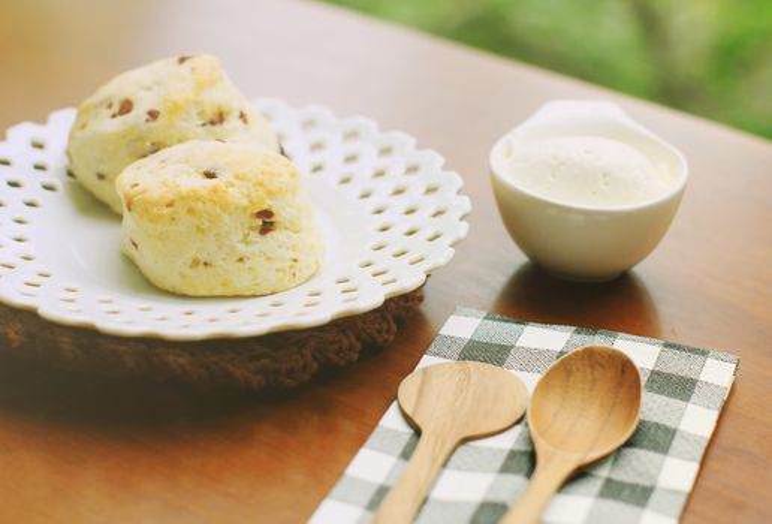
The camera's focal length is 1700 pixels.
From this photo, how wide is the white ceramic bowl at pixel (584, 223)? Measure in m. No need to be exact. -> 0.06 m
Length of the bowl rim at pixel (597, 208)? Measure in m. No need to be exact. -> 0.06 m
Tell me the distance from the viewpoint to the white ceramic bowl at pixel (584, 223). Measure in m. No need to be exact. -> 0.52 m
